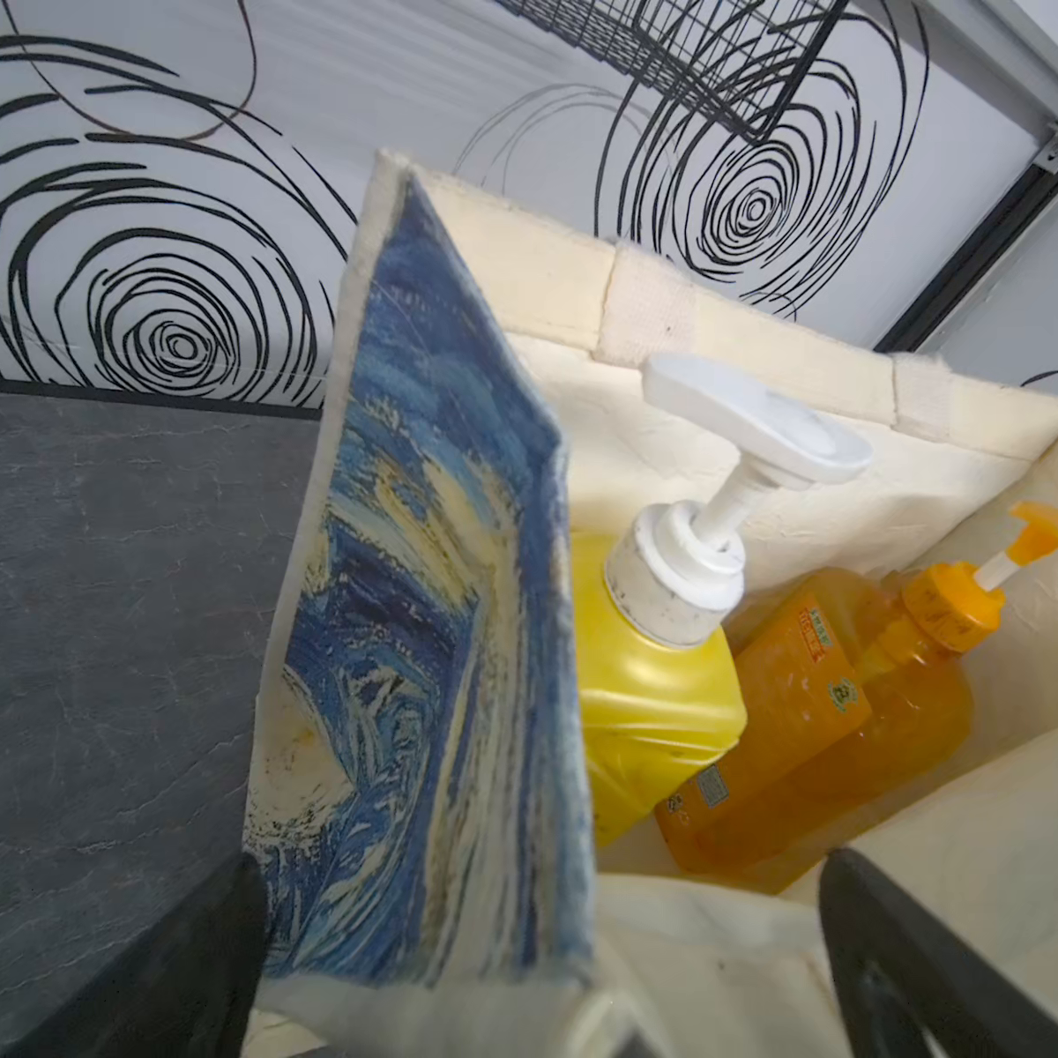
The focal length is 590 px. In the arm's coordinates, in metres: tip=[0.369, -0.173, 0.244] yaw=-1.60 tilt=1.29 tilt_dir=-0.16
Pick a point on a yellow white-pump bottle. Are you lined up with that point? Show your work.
Yellow white-pump bottle: at (651, 696)
Going straight down, the gripper lands at: (312, 1057)
Gap right in the picture ≈ 0.042 m
Gap up in the picture ≈ 0.053 m
Picture right, in the arm's axes = (cos(yaw), sin(yaw)) = (cos(-1.60), sin(-1.60)) = (-0.029, -1.000)
Picture up, in the arm's axes = (-sin(yaw), cos(yaw)) = (1.000, -0.029)
Move = gap right × picture right + gap up × picture up = 0.042 × (-0.029, -1.000) + 0.053 × (1.000, -0.029) = (0.052, -0.044) m
Target = tip + move = (0.369, -0.173) + (0.052, -0.044) = (0.421, -0.217) m
Length of the move = √(0.052² + (-0.044)²) = 0.068 m
Lined up (within 0.02 m)? 0.068 ≥ 0.02, so no
